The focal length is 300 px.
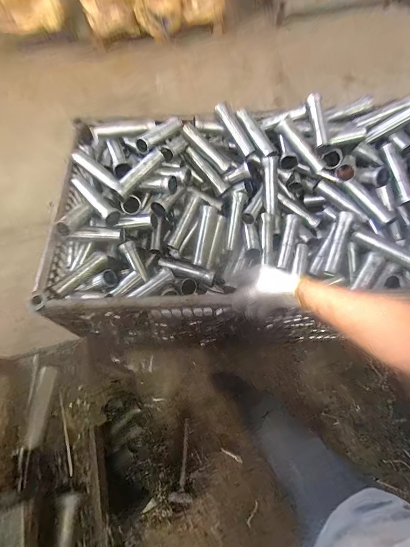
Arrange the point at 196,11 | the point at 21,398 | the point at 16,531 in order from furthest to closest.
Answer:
the point at 196,11 > the point at 21,398 > the point at 16,531

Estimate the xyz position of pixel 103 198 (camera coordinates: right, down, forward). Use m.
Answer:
(-0.302, -0.225, 0.897)

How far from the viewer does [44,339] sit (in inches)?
60.56

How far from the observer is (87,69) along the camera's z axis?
2.138m

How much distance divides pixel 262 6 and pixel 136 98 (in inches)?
43.68

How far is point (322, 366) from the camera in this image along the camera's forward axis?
124.2 centimetres

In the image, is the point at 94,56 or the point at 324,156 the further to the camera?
the point at 94,56

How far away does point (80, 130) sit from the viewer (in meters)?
0.999

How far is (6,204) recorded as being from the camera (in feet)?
5.196

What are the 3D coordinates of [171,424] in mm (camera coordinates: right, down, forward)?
(-134, 613, 1215)

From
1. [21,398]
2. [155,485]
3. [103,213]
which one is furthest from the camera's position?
[155,485]

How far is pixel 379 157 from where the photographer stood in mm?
955

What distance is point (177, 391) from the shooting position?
1.266m

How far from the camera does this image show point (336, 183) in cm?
93.9

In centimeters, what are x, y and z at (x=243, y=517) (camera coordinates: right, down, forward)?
(13.5, 86.0, 105.7)

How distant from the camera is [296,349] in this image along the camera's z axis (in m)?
1.275

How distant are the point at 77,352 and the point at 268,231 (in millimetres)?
655

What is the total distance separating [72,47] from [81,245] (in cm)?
193.3

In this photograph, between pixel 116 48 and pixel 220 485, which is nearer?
pixel 220 485

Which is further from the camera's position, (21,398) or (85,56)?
(85,56)

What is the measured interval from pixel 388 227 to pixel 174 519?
1201 mm

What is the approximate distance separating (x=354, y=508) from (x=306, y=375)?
2.595 ft

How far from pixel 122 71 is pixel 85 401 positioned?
2242 mm
